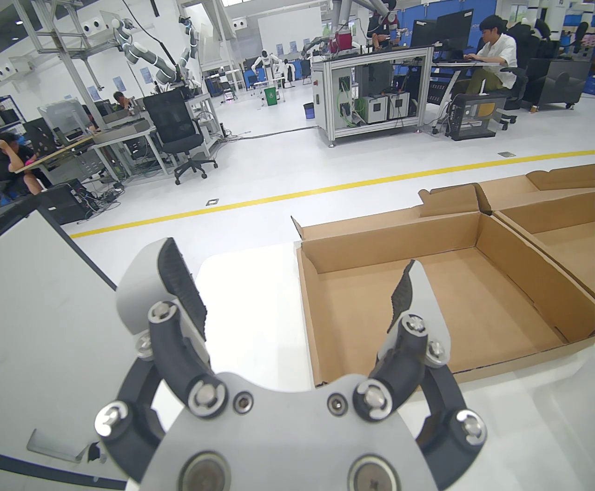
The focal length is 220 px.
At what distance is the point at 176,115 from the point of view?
2.698 metres

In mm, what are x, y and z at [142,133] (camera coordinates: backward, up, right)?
(-2753, 1480, -1892)

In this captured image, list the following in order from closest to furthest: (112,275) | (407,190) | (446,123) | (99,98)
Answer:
(112,275), (407,190), (446,123), (99,98)

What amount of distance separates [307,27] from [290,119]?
2720mm

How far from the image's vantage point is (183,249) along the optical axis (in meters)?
1.769

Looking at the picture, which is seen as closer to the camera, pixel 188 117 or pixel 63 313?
pixel 63 313

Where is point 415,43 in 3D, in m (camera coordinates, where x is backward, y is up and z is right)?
(-2.588, 2.591, 1.581)

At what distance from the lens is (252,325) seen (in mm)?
360

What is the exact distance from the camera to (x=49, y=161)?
2585 millimetres

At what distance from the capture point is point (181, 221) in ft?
6.874

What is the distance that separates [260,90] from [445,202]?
7102 millimetres

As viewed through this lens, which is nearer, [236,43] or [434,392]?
[434,392]

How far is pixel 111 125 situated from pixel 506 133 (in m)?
5.278

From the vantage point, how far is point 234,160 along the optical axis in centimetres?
315.3

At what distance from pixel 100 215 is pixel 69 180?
0.581 meters

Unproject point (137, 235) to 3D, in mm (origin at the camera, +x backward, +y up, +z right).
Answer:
(-2041, 126, -1430)

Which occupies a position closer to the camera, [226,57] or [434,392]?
[434,392]

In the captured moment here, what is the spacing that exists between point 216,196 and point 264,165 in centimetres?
80.3

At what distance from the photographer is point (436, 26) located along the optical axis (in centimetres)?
227.1

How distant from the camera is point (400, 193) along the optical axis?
6.082 ft

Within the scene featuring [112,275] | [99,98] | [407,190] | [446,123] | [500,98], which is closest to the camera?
[112,275]

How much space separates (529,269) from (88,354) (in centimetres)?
76.0

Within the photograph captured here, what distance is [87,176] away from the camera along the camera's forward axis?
298.4 centimetres
